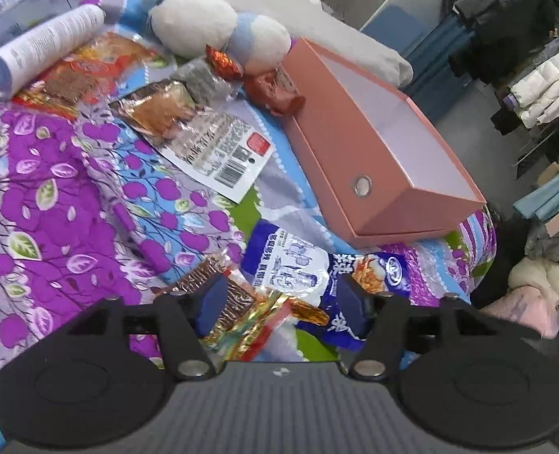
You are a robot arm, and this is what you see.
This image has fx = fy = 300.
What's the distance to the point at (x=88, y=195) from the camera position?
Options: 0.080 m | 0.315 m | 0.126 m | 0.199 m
0.199 m
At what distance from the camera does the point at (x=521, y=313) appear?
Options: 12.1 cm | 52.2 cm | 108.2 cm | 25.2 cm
108.2 cm
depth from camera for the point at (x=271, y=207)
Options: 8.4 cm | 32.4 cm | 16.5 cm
32.4 cm
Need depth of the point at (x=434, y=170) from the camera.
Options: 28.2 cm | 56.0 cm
56.0 cm
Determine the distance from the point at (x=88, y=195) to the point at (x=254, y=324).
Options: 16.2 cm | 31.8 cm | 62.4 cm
16.2 cm
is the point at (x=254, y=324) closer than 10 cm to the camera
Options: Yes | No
No
